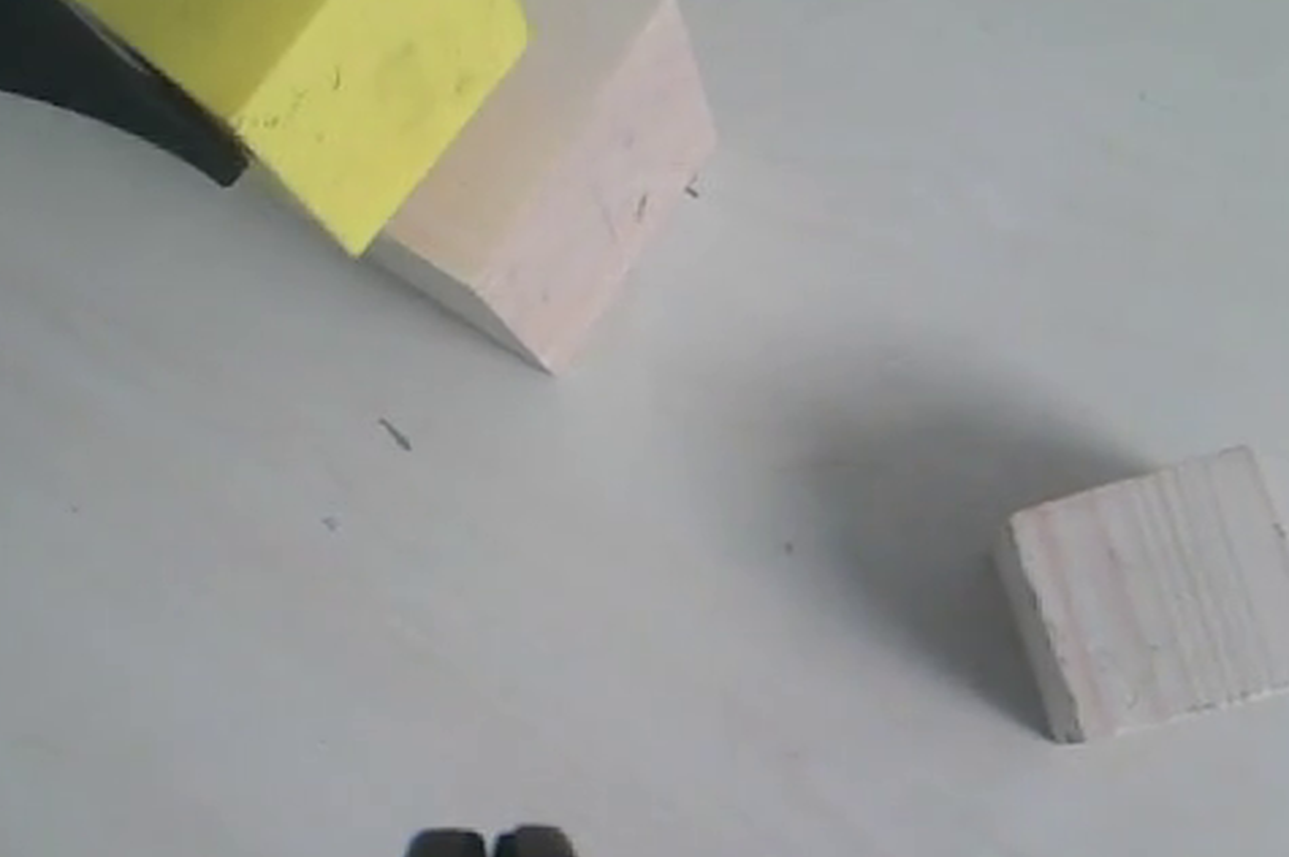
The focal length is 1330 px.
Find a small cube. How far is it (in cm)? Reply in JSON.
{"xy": [1157, 589], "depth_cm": 27.7}
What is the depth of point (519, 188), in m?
0.30
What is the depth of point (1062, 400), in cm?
33.5
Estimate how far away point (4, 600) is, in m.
0.43
